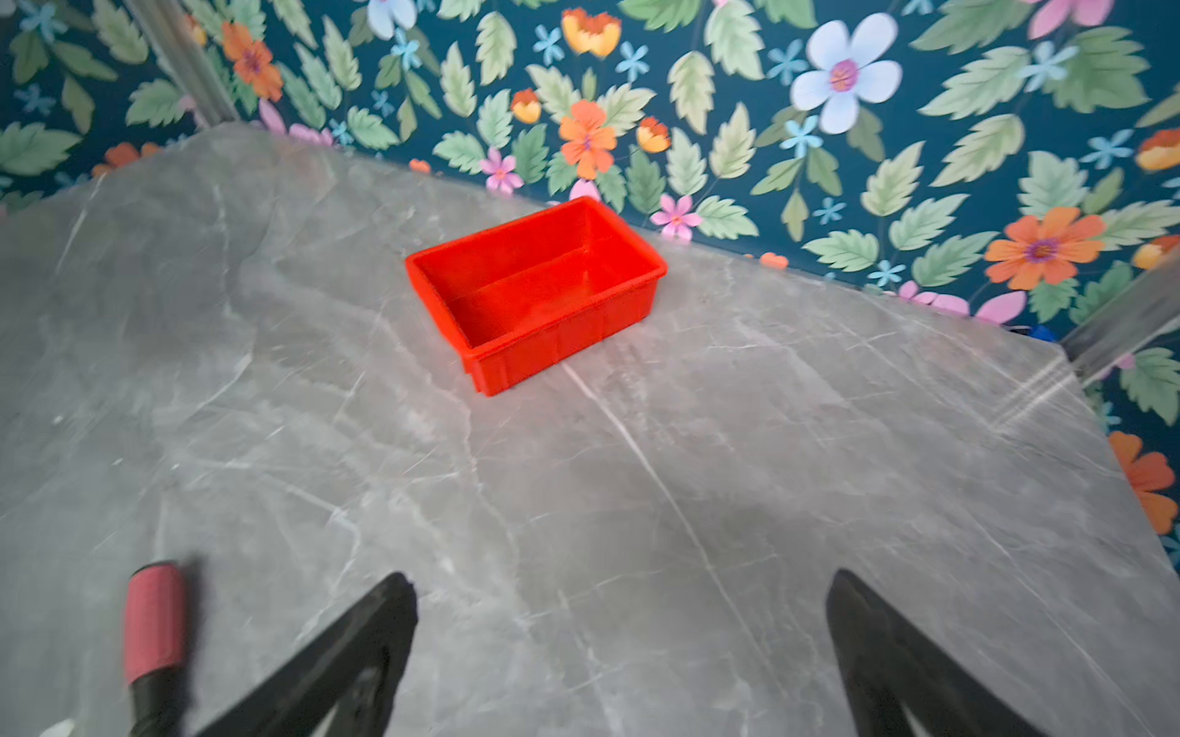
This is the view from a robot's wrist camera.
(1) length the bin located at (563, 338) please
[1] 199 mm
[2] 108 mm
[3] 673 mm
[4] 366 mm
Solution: [1] 199 mm
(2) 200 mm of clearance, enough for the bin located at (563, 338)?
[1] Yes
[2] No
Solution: [1] Yes
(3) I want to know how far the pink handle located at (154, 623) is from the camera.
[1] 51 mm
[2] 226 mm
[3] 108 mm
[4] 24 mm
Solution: [2] 226 mm
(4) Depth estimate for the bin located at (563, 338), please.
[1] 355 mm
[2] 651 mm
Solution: [1] 355 mm
